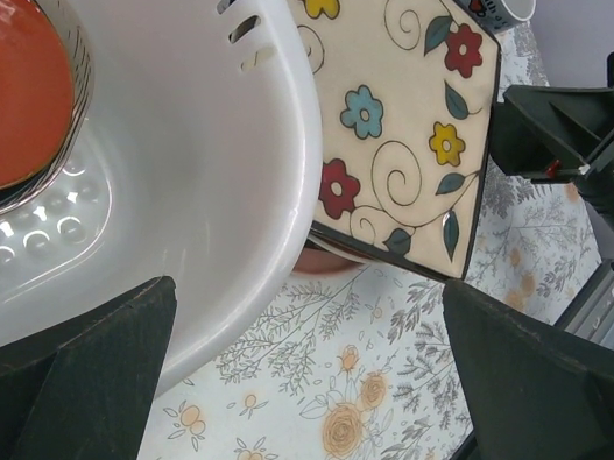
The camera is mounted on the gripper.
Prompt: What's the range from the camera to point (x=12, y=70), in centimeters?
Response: Approximately 22.6 centimeters.

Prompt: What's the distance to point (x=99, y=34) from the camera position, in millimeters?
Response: Somewhere near 240 millimeters.

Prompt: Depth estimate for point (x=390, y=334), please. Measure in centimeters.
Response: Roughly 39.2 centimeters.

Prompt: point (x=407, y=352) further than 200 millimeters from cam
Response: yep

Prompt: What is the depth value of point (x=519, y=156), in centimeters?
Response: 40.7 centimeters from the camera.

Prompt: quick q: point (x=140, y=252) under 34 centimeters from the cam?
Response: yep

